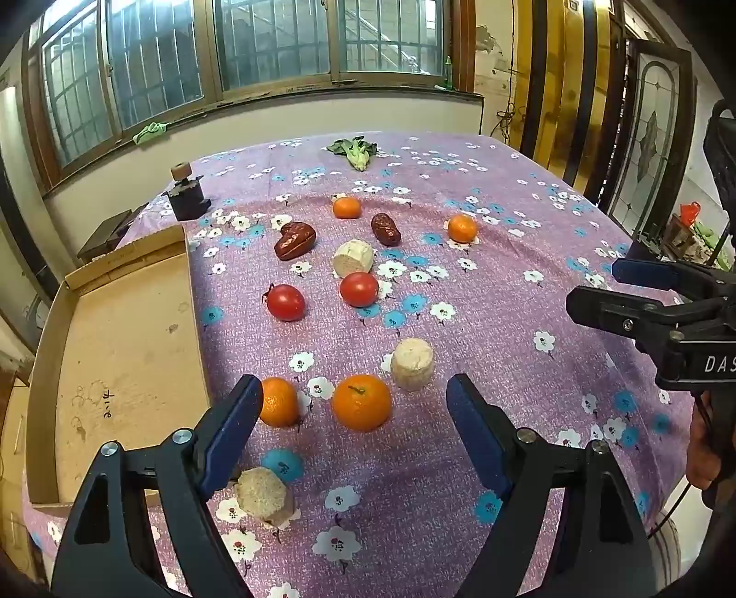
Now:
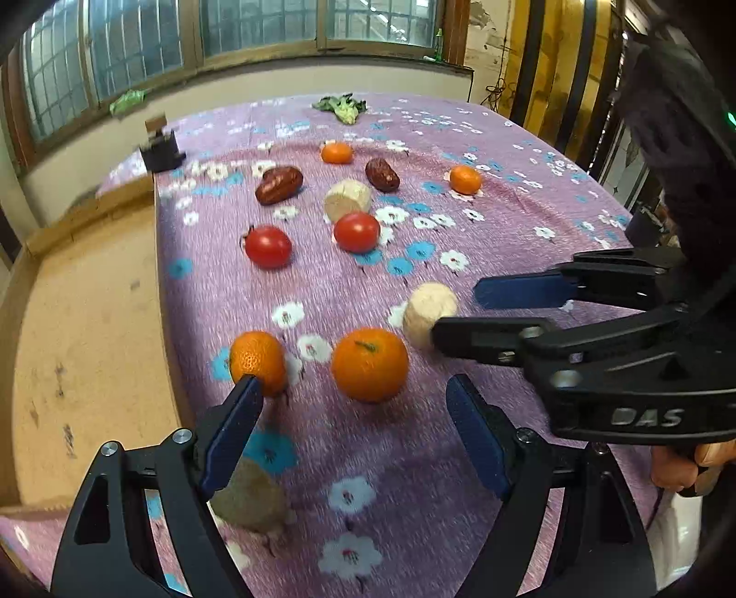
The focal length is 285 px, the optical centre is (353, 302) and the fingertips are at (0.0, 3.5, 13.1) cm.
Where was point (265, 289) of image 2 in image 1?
[283, 338]
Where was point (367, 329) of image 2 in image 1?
[362, 373]
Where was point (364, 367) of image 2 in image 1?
[355, 406]
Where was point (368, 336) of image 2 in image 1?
[360, 381]
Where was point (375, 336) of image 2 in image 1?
[366, 381]
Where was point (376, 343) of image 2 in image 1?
[365, 388]
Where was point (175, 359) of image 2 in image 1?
[212, 395]
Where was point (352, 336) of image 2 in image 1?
[349, 380]
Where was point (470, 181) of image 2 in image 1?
[466, 232]
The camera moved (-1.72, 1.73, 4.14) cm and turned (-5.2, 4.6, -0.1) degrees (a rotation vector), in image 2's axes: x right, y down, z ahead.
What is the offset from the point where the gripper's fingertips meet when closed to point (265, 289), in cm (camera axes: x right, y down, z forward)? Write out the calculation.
Match in image 1: (283, 338)
Lens distortion: too large to triangulate
Depth: about 17.9 cm
Right of the camera: about -5.8 cm
Down from the camera: about -0.8 cm
Offset = (right, down, depth) - fingertips = (-5.8, -0.8, 17.9) - (0.0, 3.5, 13.1) = (-5.8, -4.3, 4.8) cm
Between the fingers? no
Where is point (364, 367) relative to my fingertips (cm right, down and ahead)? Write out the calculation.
Match in image 1: (355, 406)
Lens distortion: small
With the camera's turn undone = (355, 406) rotated by (5.2, -4.6, 0.1) degrees = (332, 378)
Shift in x = 332 - 364 = -32 px
Pixels from centre = 332 - 353 = -21 px
Depth = (focal length * move right - pixels from centre * move ahead) / shift = (285 * (-1.72) - (-21) * 4.14) / (-32) = (-490.2 - (-86.94)) / (-32) = -403.26 / (-32) = 12.6 cm
Right of the camera = (x - centre x) * depth / focal length = (364 - 353) * 12.6 / 285 = 0.5 cm
Down from the camera = (y - centre y) * depth / focal length = (367 - 302) * 12.6 / 285 = 2.9 cm
Offset = (right, down, depth) - fingertips = (0.5, 2.9, 12.6) - (0.0, 3.5, 13.1) = (0.5, -0.6, -0.5) cm
Between the fingers? yes
